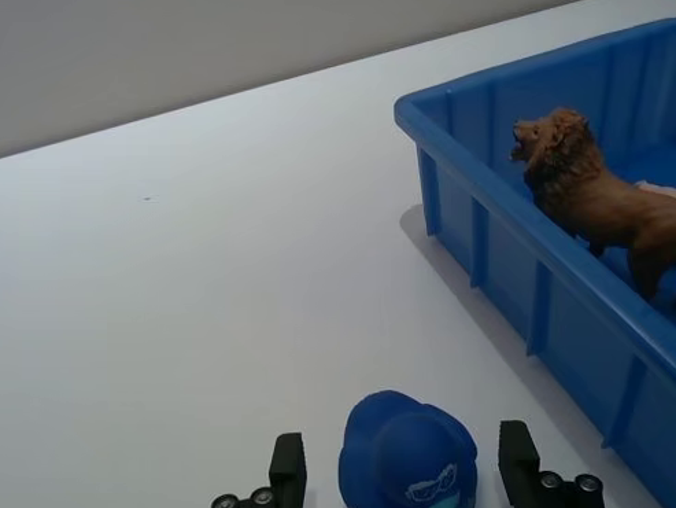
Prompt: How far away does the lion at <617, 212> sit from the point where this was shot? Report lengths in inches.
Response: Looks like 7.7 in.

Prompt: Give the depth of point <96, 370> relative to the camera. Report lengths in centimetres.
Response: Looks like 22.3 cm.

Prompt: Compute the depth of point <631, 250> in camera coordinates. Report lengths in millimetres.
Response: The camera is 197 mm from point <631, 250>.

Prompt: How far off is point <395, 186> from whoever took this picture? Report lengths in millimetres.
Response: About 306 mm.

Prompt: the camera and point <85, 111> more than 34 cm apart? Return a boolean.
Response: true

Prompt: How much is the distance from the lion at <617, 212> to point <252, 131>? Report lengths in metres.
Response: My estimate is 0.262 m.

